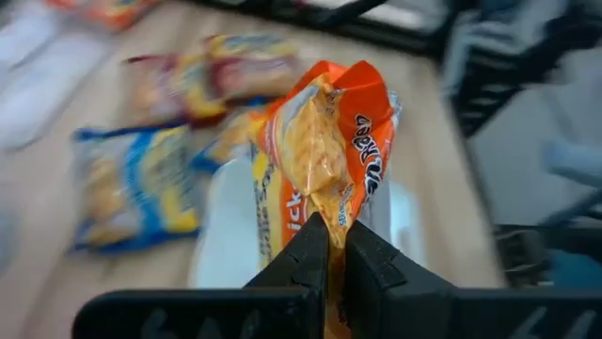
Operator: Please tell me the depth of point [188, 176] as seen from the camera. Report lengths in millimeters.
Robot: 342
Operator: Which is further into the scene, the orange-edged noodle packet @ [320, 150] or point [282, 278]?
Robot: orange-edged noodle packet @ [320, 150]
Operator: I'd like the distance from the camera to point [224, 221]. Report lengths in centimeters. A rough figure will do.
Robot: 34
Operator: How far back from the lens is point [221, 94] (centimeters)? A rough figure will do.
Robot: 42
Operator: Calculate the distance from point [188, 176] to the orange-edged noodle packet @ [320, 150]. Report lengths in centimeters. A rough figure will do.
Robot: 27
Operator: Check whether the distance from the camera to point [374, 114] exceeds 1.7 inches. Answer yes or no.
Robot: yes
